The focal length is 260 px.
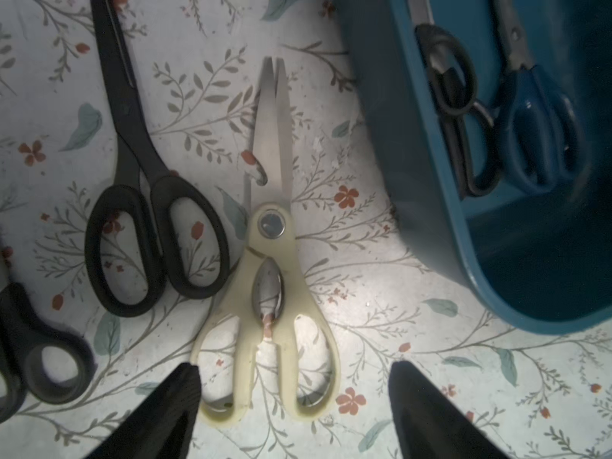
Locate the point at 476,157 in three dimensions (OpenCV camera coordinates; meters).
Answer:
(0.107, -0.042, 0.168)

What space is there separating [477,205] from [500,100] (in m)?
0.063

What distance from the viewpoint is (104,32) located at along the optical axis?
12.6cm

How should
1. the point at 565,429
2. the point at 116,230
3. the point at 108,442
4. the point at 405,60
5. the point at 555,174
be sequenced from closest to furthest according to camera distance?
the point at 108,442 < the point at 405,60 < the point at 116,230 < the point at 555,174 < the point at 565,429

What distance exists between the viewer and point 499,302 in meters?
0.101

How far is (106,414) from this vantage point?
0.463 feet

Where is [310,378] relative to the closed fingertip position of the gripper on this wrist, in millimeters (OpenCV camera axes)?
(7, 37, 66)

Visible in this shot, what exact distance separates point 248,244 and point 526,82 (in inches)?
7.33

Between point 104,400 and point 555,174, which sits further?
point 555,174

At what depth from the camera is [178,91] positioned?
0.450 feet

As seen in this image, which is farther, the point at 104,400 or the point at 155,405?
the point at 104,400

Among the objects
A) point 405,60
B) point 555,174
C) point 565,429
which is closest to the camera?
point 405,60

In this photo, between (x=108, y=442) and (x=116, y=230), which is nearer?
(x=108, y=442)

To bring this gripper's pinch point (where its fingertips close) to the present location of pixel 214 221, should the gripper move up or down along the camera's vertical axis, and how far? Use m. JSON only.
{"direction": "up", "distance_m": 0.054}

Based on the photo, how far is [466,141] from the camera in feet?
0.502

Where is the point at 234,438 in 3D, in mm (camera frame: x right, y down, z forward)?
(-44, 119, 155)

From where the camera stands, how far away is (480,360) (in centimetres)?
18.2

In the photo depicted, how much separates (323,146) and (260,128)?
0.038 metres

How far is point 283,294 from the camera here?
15.2 centimetres

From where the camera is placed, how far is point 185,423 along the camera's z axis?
3.26 inches

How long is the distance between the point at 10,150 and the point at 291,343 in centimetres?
17.9

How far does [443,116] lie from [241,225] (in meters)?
0.128

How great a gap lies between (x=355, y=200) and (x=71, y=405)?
0.649ft

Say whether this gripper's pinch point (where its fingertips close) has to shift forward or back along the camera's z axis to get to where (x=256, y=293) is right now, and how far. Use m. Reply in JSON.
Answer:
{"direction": "forward", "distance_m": 0.056}

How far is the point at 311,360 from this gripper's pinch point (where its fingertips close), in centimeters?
7.2

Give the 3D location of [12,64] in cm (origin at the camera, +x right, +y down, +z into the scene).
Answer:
(-14.9, -7.8, 12.2)

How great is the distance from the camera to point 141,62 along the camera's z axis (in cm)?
13.3
